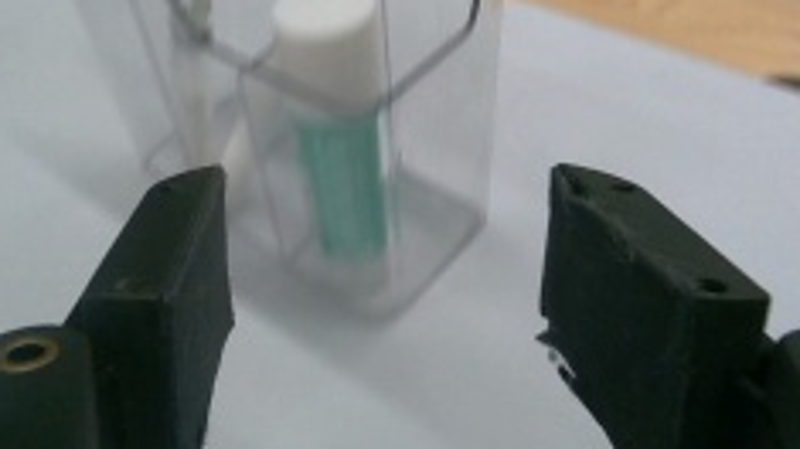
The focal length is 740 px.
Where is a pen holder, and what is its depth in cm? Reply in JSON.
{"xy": [362, 171], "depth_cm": 18.1}
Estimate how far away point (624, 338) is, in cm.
8.2
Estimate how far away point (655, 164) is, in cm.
26.0
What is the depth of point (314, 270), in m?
0.23
